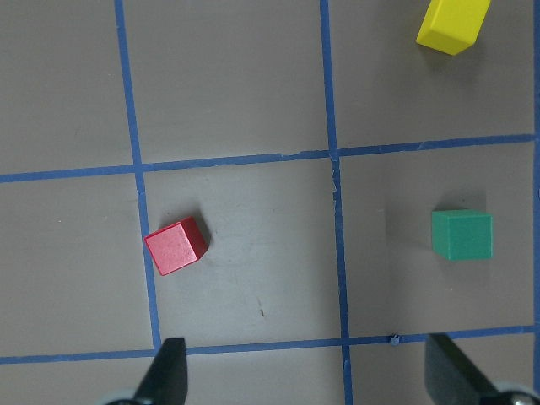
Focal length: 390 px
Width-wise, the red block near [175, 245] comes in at 6.5 centimeters.
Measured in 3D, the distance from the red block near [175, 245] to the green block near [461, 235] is 31.6 centimeters.
